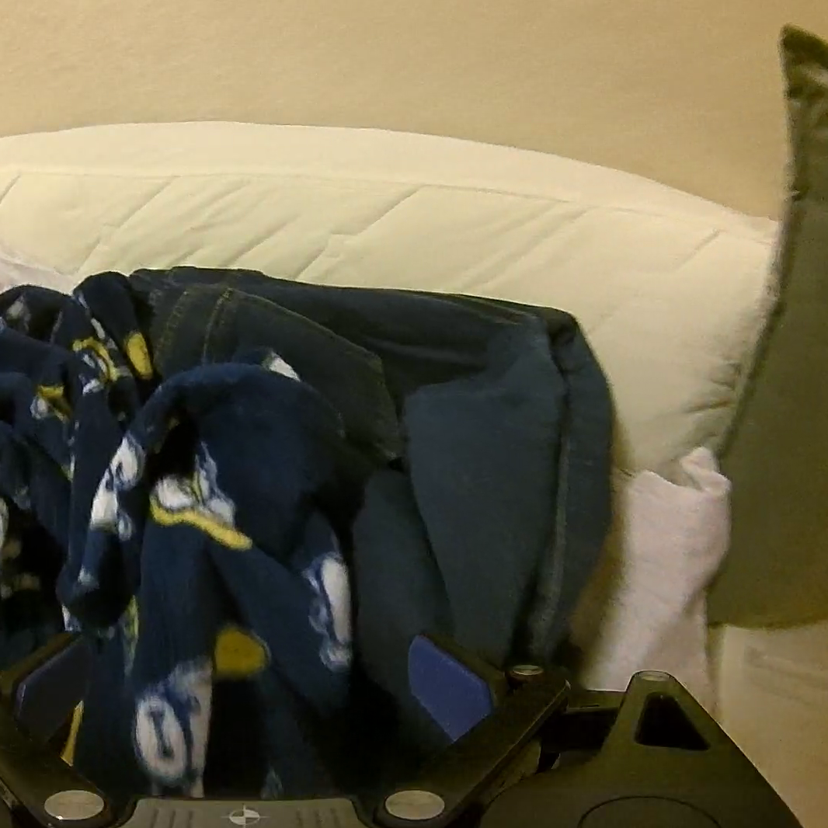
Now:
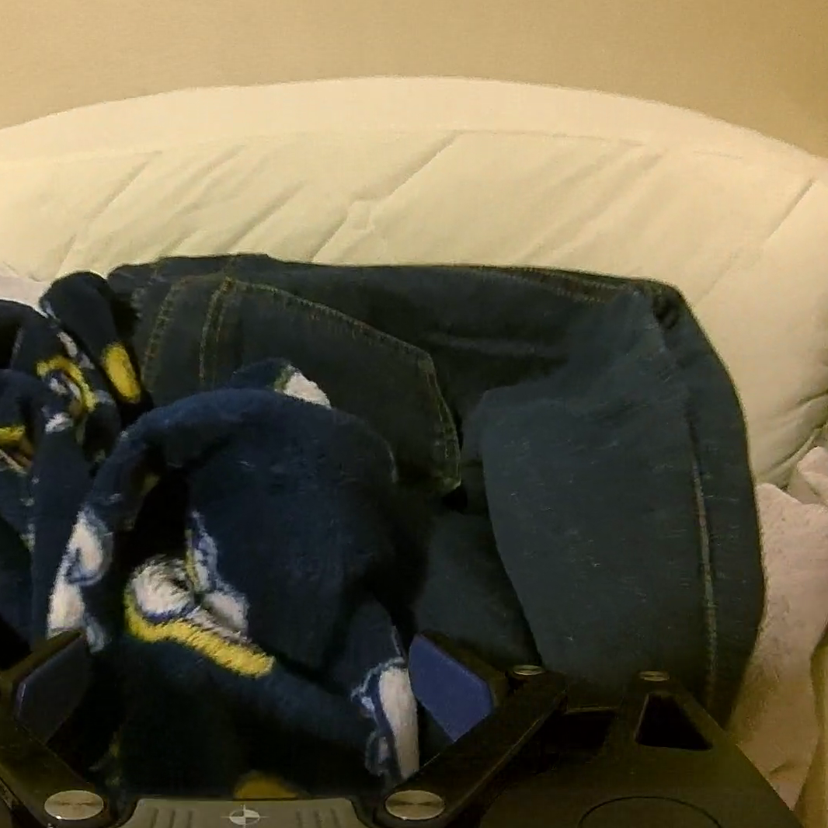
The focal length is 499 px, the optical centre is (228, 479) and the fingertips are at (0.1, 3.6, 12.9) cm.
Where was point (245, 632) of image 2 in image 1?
[233, 525]
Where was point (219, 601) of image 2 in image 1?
[216, 504]
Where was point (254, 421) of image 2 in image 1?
[248, 385]
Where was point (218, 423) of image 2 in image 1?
[223, 384]
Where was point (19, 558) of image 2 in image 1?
[59, 481]
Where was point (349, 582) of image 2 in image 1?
[303, 496]
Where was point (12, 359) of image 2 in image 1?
[52, 336]
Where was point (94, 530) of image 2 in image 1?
[133, 449]
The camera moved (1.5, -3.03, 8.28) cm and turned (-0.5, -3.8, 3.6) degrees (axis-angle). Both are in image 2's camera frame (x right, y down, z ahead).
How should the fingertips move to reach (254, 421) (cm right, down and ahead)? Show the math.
Same point in image 1: (248, 385)
Lens distortion: small
Without the rotation = (248, 385) rotated by (0.5, 3.8, -3.6) degrees = (275, 378)
Disparity in y = 378 - 421 = -43 px
Pixels from centre = 378 - 479 = -101 px
Depth = (focal length * move down - pixels from centre * move ahead) / disparity = (499 * (-3.03) - (-101) * 8.28) / (-43) = (-1511.97 - (-836.28)) / (-43) = -675.69 / (-43) = 15.7 cm
Right of the camera = (x - centre x) * depth / focal length = (254 - 228) * 15.7 / 499 = 0.8 cm
Down from the camera = (y - centre y) * depth / focal length = (421 - 479) * 15.7 / 499 = -1.8 cm
Offset = (right, down, depth) - fingertips = (0.8, -1.8, 15.7) - (0.1, 3.6, 12.9) = (0.7, -5.4, 2.8) cm
Between the fingers? no
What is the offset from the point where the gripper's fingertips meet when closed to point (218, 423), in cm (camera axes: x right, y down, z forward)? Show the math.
Same point in image 1: (223, 384)
Lens distortion: small
Without the rotation = (223, 384) rotated by (0.5, 3.8, -3.6) degrees = (250, 379)
Disparity in y = 379 - 423 = -44 px
Pixels from centre = 379 - 479 = -100 px
Depth = (focal length * move down - pixels from centre * move ahead) / disparity = (499 * (-3.03) - (-100) * 8.28) / (-44) = (-1511.97 - (-828)) / (-44) = -683.97 / (-44) = 15.5 cm
Right of the camera = (x - centre x) * depth / focal length = (218 - 228) * 15.5 / 499 = -0.3 cm
Down from the camera = (y - centre y) * depth / focal length = (423 - 479) * 15.5 / 499 = -1.7 cm
Offset = (right, down, depth) - fingertips = (-0.3, -1.7, 15.5) - (0.1, 3.6, 12.9) = (-0.4, -5.3, 2.6) cm
Between the fingers? no
